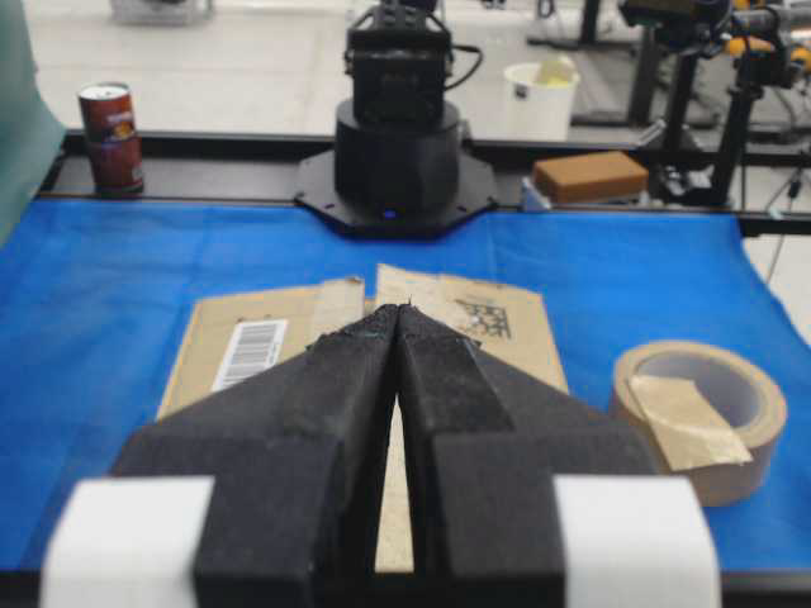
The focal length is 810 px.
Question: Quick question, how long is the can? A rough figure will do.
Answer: 115 mm

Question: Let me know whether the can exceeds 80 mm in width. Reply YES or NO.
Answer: NO

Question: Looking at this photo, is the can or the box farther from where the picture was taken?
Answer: the can

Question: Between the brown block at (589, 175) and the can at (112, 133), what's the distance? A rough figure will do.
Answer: 486 mm

